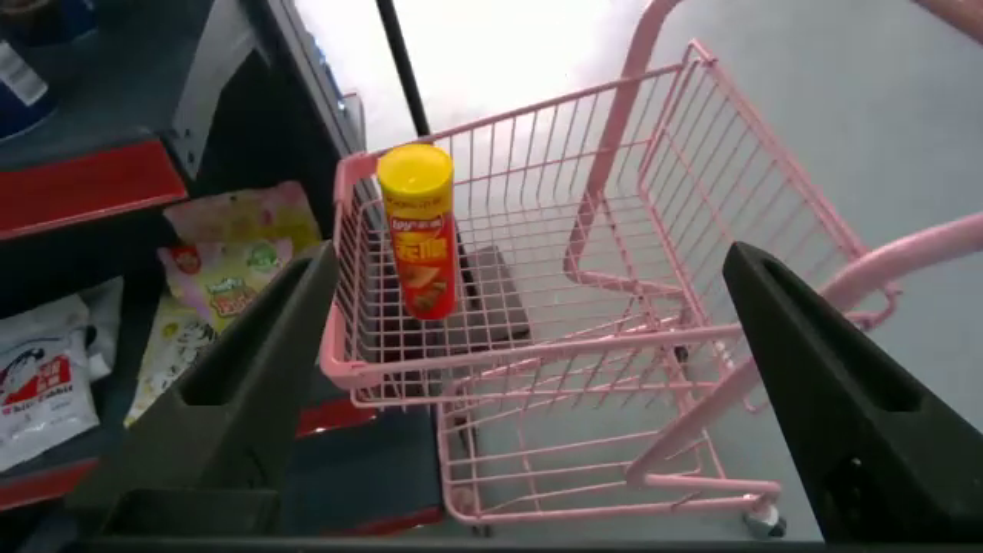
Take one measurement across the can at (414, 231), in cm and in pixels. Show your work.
Real size ≈ 6.3 cm
Opposite edges: (390, 233), (455, 230)
Size in pixels = sqrt((455 - 390)^2 + (233 - 230)^2) = 65 px
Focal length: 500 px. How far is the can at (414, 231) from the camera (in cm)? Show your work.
Distance from the camera = focal length * real size / size in pixels = 500 * 6.3 / 65 = 48.5 cm
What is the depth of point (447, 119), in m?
1.957
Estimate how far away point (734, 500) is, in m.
0.933
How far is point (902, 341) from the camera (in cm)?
121.6
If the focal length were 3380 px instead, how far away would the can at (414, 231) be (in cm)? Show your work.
Distance from the camera = focal length * real size / size in pixels = 3380 * 6.3 / 65 = 327.6 cm
